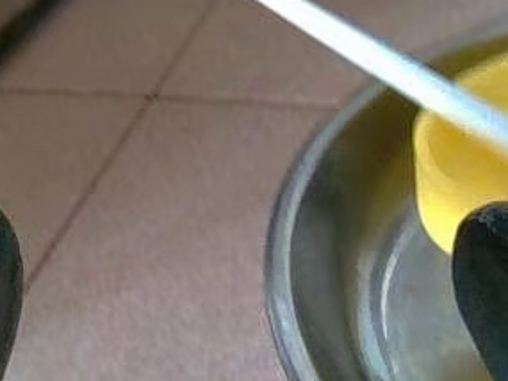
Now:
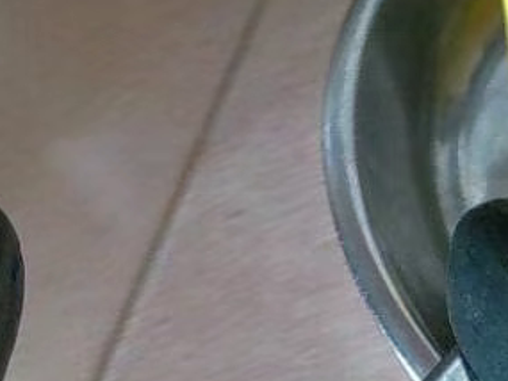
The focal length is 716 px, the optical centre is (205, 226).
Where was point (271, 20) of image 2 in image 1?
[75, 235]
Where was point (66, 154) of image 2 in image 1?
out of view
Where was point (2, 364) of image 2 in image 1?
on the gripper
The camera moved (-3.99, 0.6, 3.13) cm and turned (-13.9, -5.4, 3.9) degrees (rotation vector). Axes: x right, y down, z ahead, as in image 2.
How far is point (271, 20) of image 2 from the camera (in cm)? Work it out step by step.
In image 1: (75, 235)
Lens distortion: small
Without the rotation = (75, 235) rotated by (13.9, 5.4, -3.9) degrees = (137, 66)
Parallax in x = 137 − 271 = -134 px
Pixels from centre = 137 − 205 = -68 px
Depth = (focal length × move right − pixels from centre × move ahead) ÷ parallax = (716 × (-3.99) − (-68) × 3.13) ÷ (-134) = (-2856.84 − (-212.84)) ÷ (-134) = -2644 ÷ (-134) = 19.7 cm
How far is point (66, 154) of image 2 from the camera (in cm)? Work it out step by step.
In image 1: out of view, so can't triangulate
Estimated depth ≈ 20.1 cm
